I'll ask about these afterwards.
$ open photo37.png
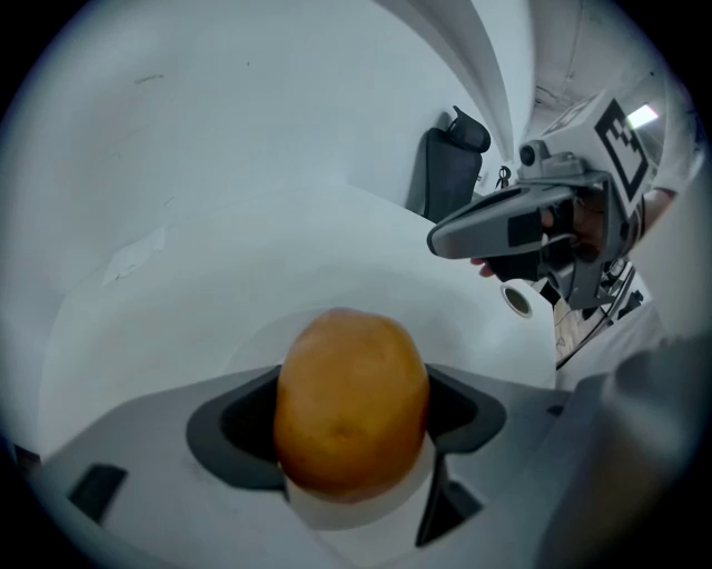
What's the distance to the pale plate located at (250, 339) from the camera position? about 5.0 inches
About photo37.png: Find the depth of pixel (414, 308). about 7.2 inches
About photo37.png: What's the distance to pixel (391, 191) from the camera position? about 25.1 inches
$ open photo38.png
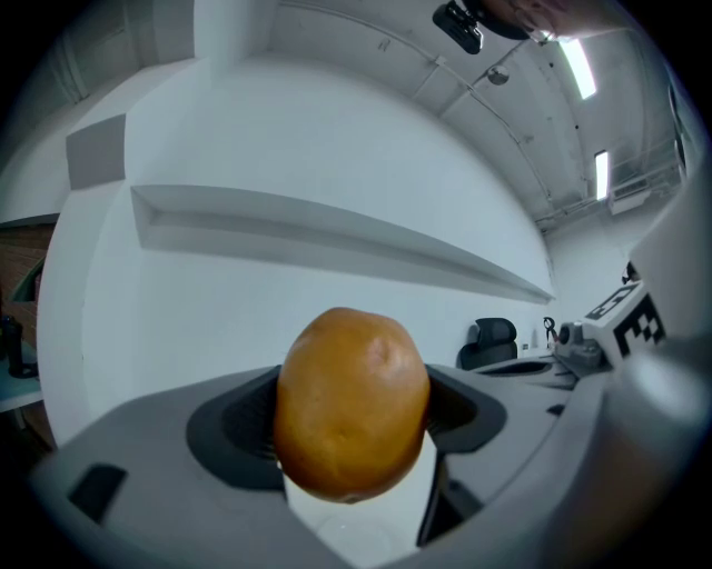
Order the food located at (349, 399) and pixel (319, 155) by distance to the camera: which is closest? the food located at (349, 399)
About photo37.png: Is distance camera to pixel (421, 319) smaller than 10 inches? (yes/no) yes
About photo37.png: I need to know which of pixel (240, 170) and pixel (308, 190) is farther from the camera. pixel (308, 190)
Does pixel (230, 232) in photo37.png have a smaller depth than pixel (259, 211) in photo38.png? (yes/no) yes
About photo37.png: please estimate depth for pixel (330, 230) about 10.4 inches
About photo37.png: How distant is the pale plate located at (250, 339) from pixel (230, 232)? about 7.4 inches
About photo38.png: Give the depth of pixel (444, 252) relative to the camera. about 29.9 inches
